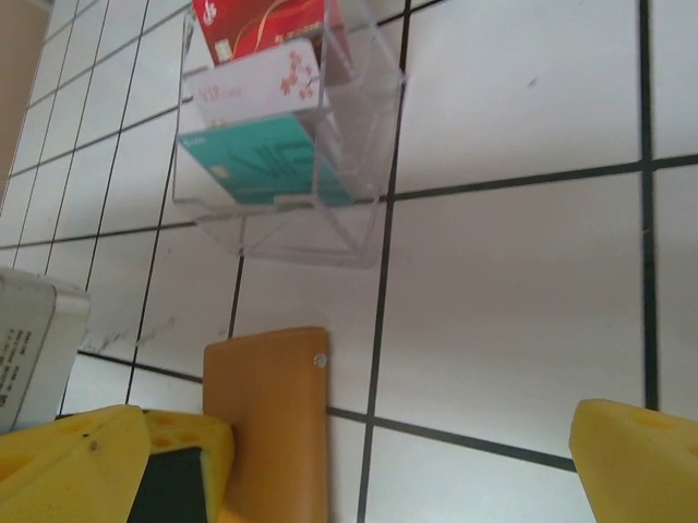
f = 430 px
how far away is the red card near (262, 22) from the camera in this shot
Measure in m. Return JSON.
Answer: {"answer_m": 0.195}
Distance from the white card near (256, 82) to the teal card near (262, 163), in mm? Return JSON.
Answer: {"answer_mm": 37}
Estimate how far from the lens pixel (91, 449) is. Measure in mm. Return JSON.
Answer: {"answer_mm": 75}
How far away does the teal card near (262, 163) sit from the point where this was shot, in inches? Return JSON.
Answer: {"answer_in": 8.2}
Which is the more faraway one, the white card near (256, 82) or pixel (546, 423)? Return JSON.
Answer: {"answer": "white card near (256, 82)"}
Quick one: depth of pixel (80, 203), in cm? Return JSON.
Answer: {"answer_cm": 41.6}
